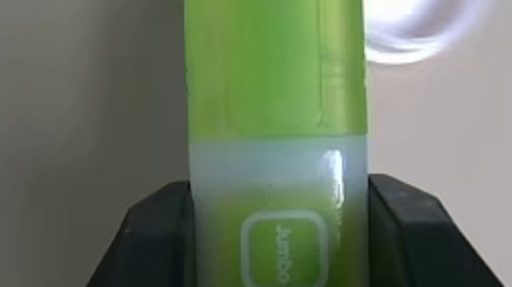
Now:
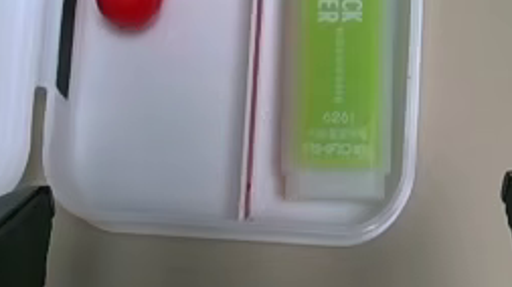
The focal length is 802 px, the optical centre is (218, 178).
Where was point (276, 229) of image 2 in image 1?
hidden
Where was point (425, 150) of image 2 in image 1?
out of view
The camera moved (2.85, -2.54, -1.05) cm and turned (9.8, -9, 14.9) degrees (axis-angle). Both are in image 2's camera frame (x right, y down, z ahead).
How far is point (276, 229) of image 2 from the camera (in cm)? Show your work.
Same point in image 1: hidden, so can't triangulate
Depth by eye: about 18.9 cm
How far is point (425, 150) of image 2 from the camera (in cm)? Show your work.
Same point in image 1: out of view, so can't triangulate
Depth by eye: about 19.2 cm
